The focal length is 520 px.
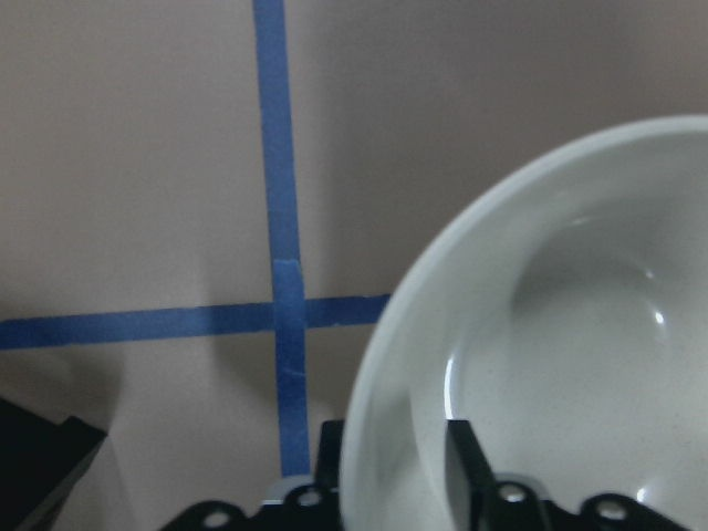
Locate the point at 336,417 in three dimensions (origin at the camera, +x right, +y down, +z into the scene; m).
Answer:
(-0.010, 0.058, 0.194)

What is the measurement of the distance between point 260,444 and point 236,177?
0.312ft

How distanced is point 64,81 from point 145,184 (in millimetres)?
40

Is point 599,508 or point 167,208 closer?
point 599,508

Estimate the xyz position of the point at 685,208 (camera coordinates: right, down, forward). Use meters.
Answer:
(0.107, -0.018, 0.171)

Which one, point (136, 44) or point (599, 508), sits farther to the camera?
point (136, 44)

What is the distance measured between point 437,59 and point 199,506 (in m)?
0.15

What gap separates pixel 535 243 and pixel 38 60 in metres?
0.17

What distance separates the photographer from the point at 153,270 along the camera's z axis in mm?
177

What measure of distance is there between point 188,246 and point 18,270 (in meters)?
0.06

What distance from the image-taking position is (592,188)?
6.71 inches

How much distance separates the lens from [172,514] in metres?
0.19

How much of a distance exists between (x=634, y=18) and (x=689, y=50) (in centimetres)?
2.4

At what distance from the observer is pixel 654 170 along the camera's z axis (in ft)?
0.54

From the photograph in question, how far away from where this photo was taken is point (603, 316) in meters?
0.18

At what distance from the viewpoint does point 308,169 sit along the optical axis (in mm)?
179

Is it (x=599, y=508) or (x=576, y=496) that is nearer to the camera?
(x=599, y=508)

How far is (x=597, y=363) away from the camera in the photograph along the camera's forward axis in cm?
18.4

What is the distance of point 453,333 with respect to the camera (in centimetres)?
18.5

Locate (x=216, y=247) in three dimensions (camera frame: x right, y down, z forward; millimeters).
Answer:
(-50, -6, 178)

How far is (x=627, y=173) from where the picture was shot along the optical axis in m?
0.17
